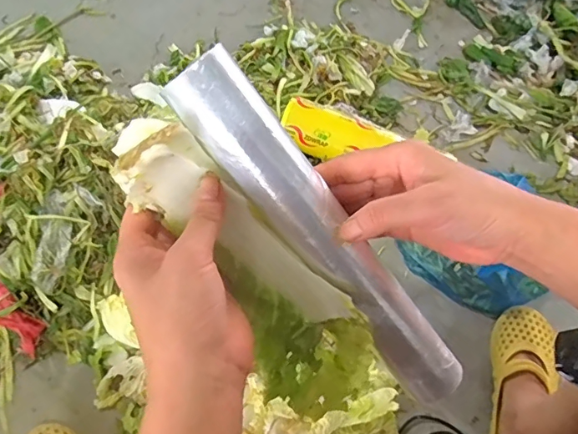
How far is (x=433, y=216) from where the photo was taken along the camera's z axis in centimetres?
27.6

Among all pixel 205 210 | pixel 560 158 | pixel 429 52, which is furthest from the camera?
pixel 429 52

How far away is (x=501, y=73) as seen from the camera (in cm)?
111.2

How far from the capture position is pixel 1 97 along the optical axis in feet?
3.00

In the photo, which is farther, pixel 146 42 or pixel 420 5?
pixel 420 5

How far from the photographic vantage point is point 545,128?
3.397 ft

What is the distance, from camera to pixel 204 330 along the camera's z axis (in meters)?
0.23

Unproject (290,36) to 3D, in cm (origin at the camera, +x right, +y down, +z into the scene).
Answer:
(0.3, -40.0, 104.7)

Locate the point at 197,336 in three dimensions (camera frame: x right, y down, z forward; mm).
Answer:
(-44, 58, 229)

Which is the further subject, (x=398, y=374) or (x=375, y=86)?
(x=375, y=86)

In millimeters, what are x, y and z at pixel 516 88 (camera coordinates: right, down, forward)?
(515, -290, 1071)

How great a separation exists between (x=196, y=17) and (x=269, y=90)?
0.34 metres

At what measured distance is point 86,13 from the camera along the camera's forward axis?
3.714 ft

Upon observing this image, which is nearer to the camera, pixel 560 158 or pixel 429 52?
pixel 560 158

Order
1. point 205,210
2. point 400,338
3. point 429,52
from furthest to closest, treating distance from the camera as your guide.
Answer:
point 429,52, point 400,338, point 205,210

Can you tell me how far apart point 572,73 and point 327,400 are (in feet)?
3.51

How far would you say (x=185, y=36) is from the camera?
1.12 meters

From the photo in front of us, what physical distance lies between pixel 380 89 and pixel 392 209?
85.9 cm

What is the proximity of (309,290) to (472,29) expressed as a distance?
43.83 inches

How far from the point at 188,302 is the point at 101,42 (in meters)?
1.04

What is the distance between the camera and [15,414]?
73.1cm

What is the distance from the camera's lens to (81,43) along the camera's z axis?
1.08m

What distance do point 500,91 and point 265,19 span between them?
58.0 cm
